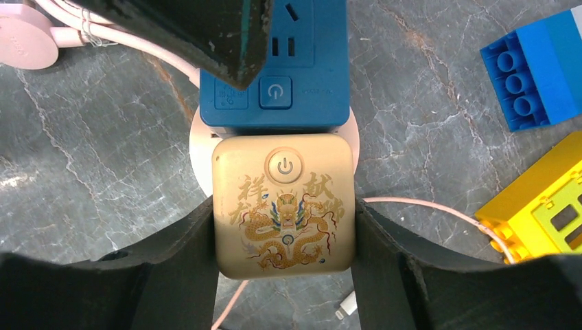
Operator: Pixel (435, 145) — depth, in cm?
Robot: about 21.0cm
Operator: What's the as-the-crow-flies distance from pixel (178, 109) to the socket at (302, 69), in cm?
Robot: about 11.6cm
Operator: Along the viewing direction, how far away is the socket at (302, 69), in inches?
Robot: about 4.6in
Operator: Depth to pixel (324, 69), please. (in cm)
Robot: about 11.7cm
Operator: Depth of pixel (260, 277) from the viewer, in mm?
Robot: about 114mm
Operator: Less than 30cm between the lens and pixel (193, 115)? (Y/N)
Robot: Y
